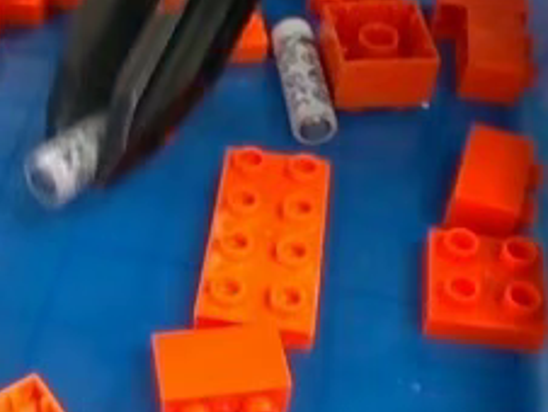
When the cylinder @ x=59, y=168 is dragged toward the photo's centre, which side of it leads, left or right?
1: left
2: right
2
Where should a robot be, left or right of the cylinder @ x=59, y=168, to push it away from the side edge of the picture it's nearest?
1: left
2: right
1
